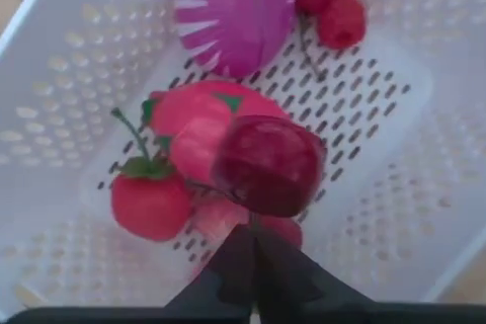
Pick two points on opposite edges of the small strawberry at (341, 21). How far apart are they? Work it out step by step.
Actual span ≈ 2.2 cm
Opposite edges: (317, 21), (366, 21)
Apparent span = 366 - 317 = 49 px
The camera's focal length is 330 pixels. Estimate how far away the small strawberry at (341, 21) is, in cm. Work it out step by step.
Distance = focal length * actual span / apparent span = 330 * 2.2 / 49 = 14.8 cm
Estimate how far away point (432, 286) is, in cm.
10.2
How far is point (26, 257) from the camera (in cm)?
13.3
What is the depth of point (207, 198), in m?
0.16
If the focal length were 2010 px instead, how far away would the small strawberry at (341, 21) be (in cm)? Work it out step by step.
Distance = focal length * actual span / apparent span = 2010 * 2.2 / 49 = 90.2 cm
